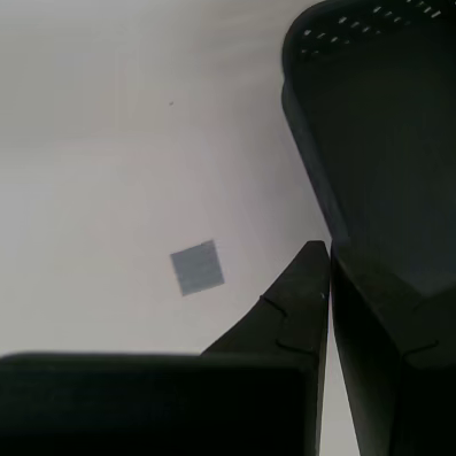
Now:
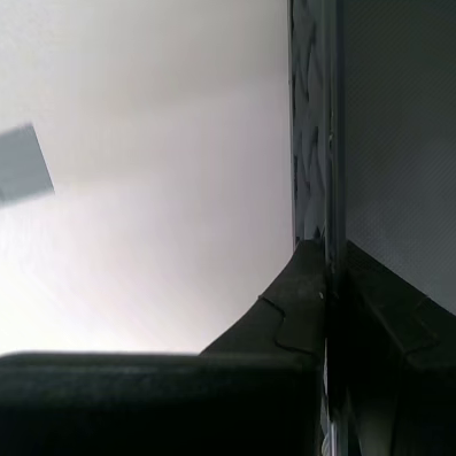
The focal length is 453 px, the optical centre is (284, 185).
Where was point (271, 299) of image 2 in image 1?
on the gripper
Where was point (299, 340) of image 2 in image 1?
on the gripper
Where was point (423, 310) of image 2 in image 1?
on the gripper
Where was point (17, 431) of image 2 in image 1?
on the gripper
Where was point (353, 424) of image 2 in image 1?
on the gripper
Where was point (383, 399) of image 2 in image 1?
on the gripper
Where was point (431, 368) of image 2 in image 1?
on the gripper
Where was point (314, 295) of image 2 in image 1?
on the gripper
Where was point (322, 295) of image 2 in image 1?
on the gripper
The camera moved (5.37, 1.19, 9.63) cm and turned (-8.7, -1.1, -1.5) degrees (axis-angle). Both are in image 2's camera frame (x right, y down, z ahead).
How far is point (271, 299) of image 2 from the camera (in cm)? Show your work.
Match in image 1: it moves with the camera, so can't triangulate
Depth ≈ 7.3 cm
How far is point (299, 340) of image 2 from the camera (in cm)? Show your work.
Match in image 1: it moves with the camera, so can't triangulate
Depth ≈ 6.0 cm
